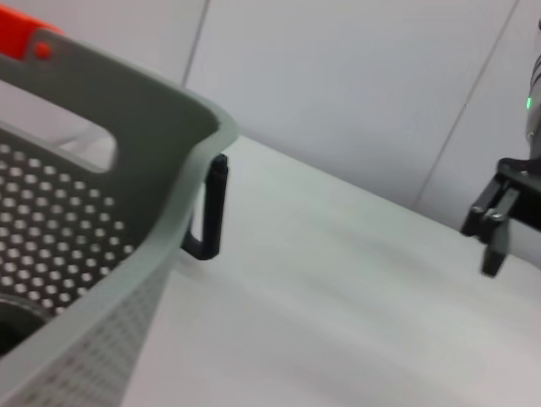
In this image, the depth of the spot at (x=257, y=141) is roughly 36.7 inches.
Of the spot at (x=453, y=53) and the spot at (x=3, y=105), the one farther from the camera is the spot at (x=453, y=53).
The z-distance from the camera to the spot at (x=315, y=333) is 20.2 inches.
